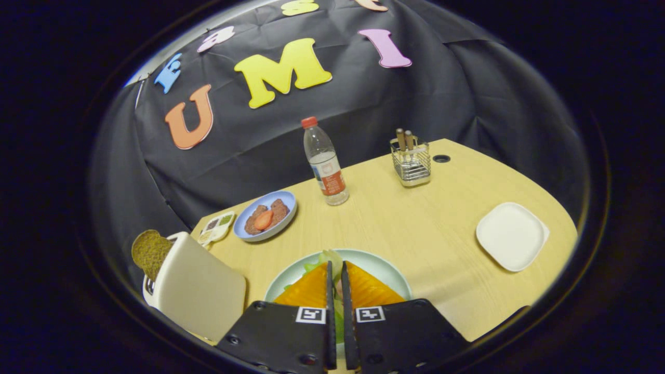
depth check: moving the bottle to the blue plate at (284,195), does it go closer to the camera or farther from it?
farther
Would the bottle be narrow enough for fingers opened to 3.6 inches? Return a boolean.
true
